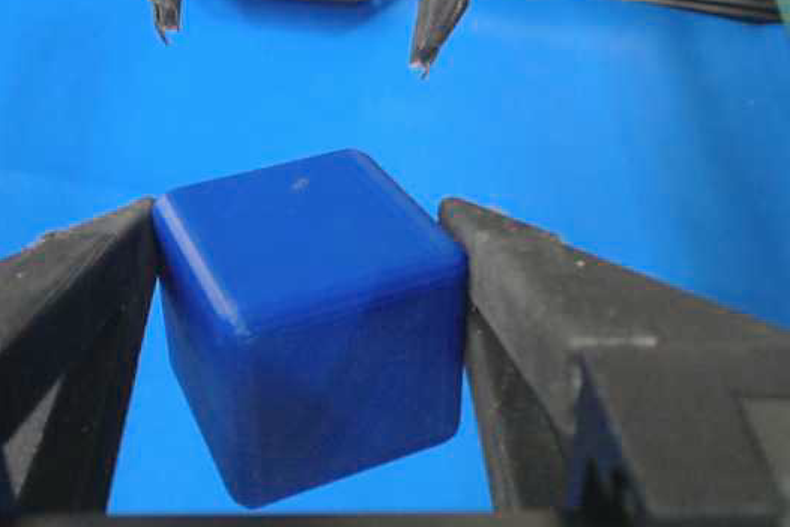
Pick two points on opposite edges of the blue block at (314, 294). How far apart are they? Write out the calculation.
Real span ≈ 4.8 cm
Opposite edges: (284, 164), (355, 472)
Span in pixels = √((355 − 284)² + (472 − 164)²) = 316 px
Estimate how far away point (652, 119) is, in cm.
50.4
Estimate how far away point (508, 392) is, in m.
0.12
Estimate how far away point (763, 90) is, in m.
0.52
